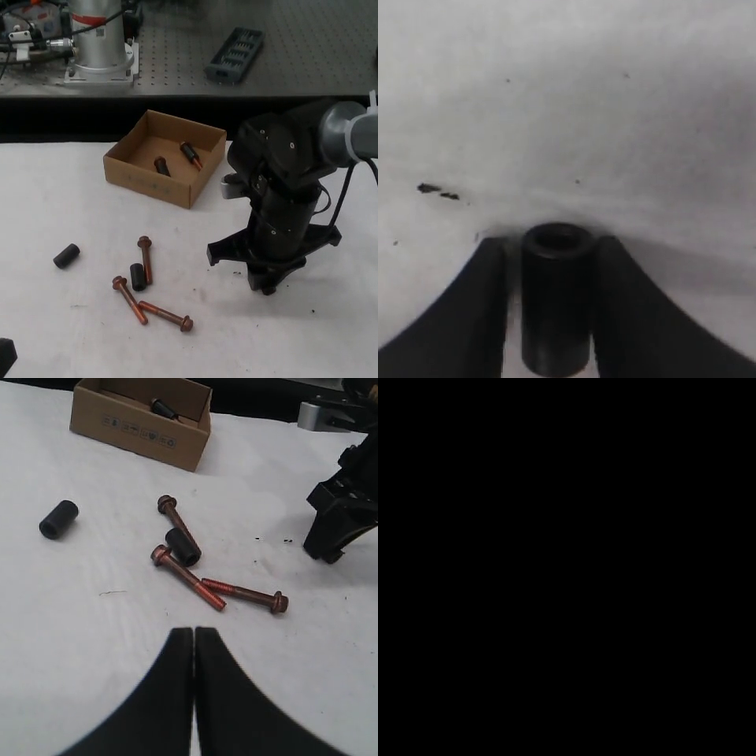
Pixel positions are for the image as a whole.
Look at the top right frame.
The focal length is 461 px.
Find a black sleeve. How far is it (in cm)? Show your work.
Position in the image: (557, 304)
Endpoints: (522, 297), (590, 303)
Size in pixels = √((590 − 522)² + (303 − 297)²) = 68 px
True size ≈ 1.7 cm
Depth = focal length × true size ÷ size in pixels = 461 × 1.7 ÷ 68 = 11.5 cm
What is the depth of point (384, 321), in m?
0.133
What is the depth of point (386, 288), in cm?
13.0
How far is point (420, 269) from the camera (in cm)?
12.8
